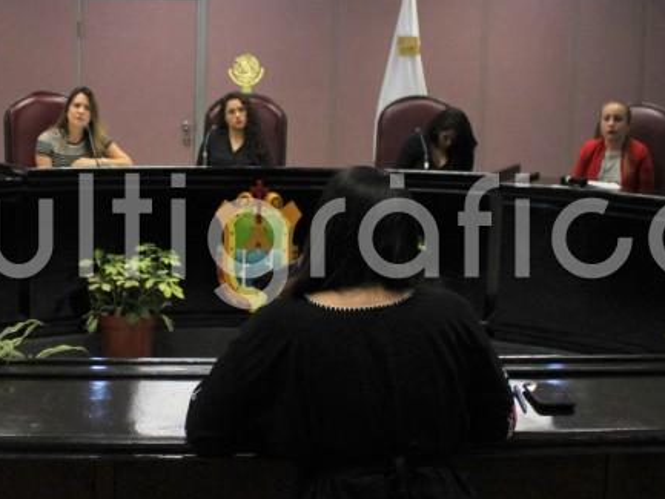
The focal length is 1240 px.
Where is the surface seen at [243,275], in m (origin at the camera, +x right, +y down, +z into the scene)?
(-0.38, 0.11, 5.23)

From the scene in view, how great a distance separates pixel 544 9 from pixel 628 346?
407 centimetres

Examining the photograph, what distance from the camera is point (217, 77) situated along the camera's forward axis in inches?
329

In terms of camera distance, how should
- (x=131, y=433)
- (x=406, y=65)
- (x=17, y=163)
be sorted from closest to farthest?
(x=131, y=433) < (x=17, y=163) < (x=406, y=65)

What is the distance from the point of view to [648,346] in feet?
16.1

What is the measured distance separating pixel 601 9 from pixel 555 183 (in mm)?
3550

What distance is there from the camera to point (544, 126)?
8.67m

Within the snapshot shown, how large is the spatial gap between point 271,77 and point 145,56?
0.86 meters

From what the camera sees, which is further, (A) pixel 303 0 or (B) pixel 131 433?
(A) pixel 303 0

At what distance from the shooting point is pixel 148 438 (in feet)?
6.96

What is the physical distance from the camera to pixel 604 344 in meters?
5.08

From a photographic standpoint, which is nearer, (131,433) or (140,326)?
(131,433)

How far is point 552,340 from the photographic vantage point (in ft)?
17.0

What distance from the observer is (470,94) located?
8559 millimetres

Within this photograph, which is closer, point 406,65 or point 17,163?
point 17,163

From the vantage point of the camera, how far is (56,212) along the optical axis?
202 inches

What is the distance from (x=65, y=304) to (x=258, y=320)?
344 centimetres

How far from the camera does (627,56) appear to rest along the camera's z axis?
863cm

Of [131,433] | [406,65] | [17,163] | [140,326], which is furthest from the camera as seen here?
[406,65]

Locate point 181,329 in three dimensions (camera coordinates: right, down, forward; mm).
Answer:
(-651, 345, 5328)

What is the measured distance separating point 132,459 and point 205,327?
3130 mm

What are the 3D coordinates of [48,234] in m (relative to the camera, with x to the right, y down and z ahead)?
(-1.19, -0.06, 5.12)

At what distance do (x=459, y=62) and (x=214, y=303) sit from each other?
3.78m
